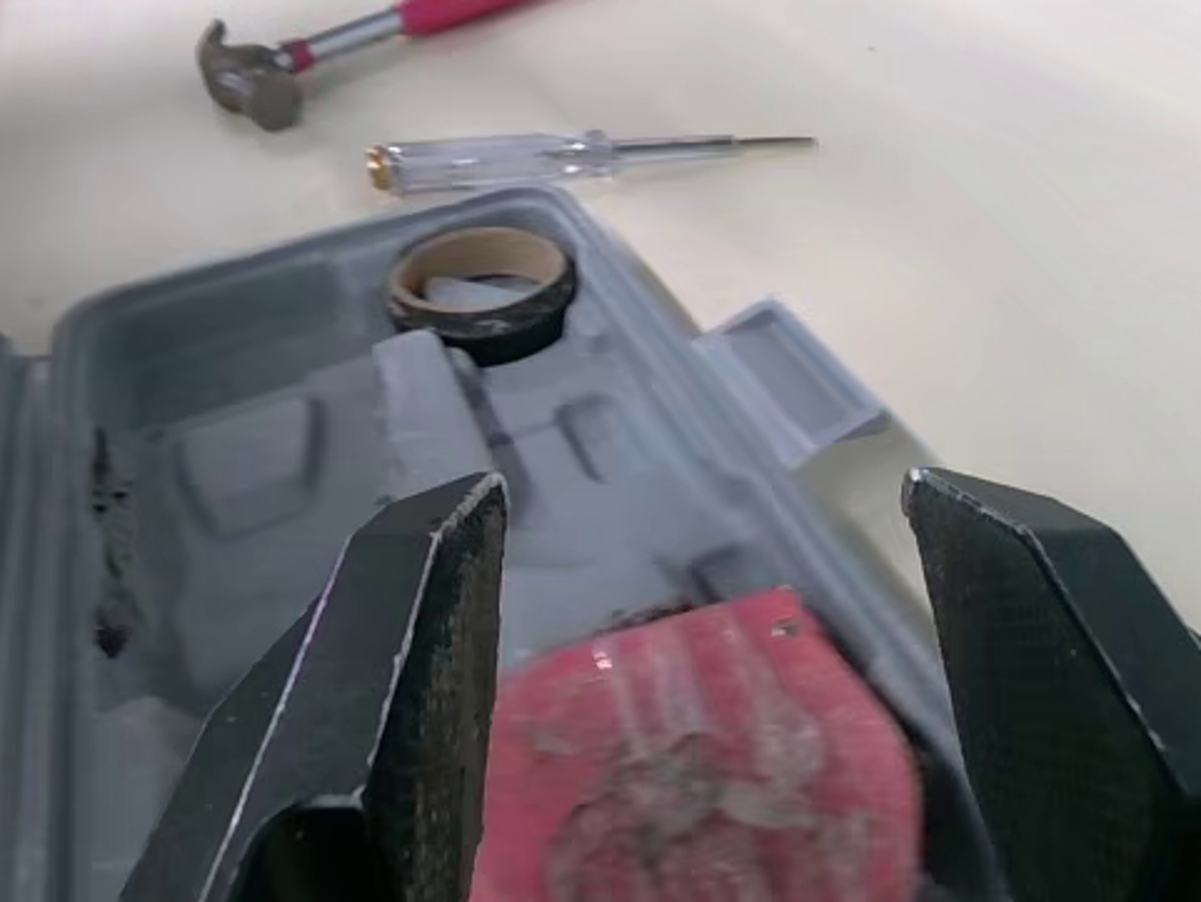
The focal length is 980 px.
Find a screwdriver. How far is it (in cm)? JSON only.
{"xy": [588, 151], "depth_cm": 28.1}
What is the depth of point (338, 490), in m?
0.187
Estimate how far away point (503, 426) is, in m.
0.194
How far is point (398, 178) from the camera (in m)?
0.281
